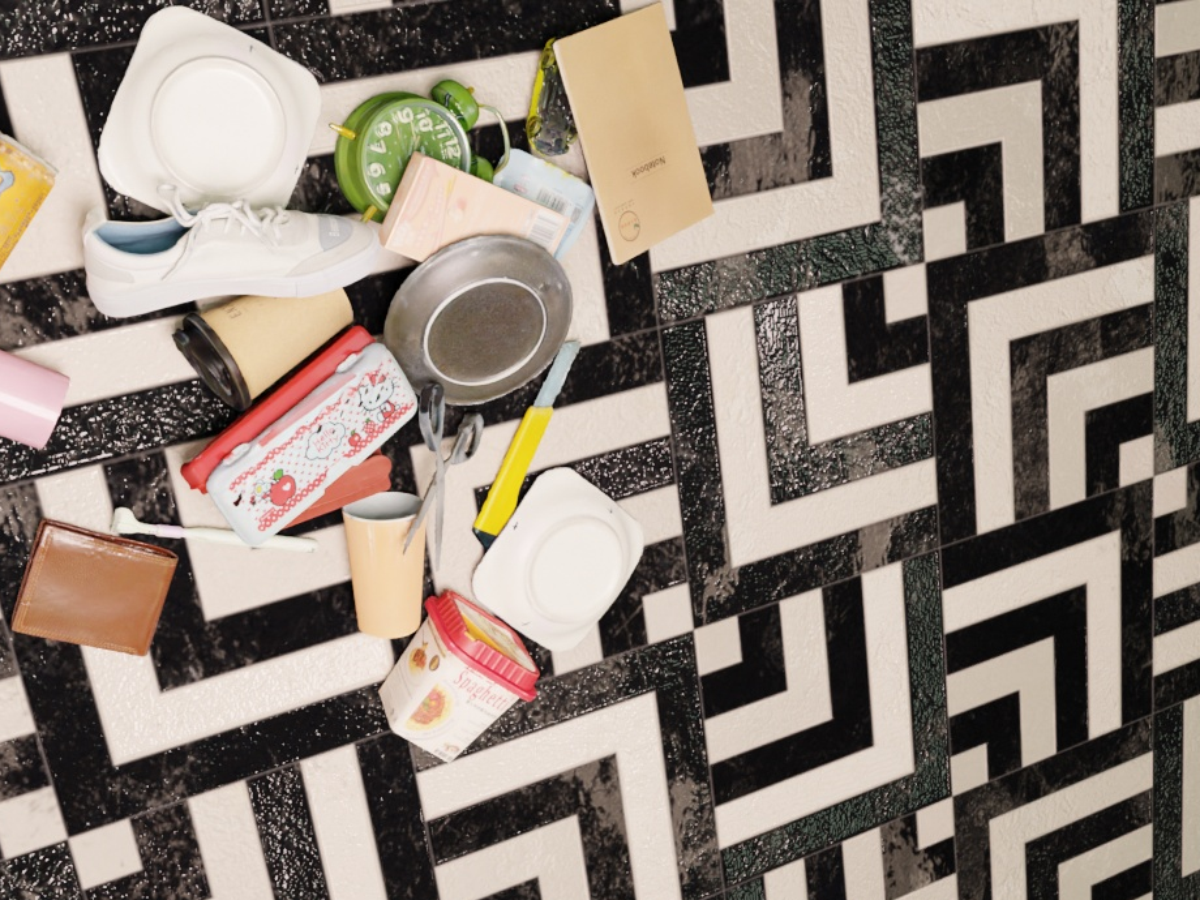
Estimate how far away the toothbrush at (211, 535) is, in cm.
107.7
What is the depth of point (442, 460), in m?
1.09
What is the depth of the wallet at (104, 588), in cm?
104.3
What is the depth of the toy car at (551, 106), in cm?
109.1
